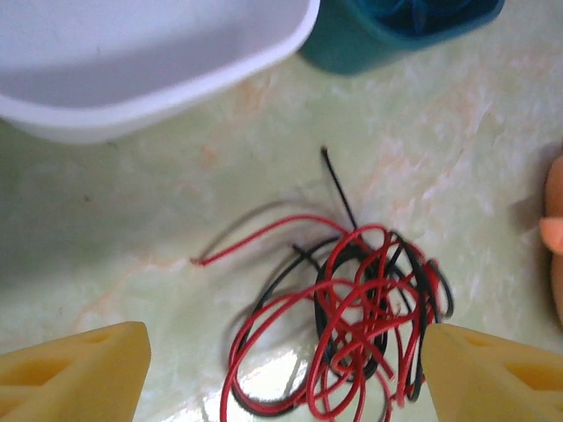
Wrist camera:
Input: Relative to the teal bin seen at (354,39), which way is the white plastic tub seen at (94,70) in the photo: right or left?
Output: left
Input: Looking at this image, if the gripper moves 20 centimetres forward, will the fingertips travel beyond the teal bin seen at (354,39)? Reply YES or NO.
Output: YES
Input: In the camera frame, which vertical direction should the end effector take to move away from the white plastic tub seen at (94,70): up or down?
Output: down
